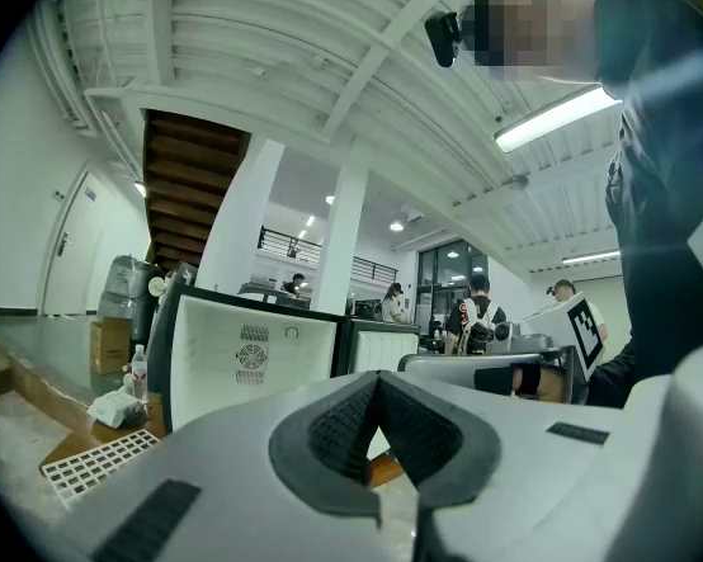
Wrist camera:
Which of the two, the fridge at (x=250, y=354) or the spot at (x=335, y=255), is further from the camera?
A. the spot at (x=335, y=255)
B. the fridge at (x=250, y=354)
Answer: A
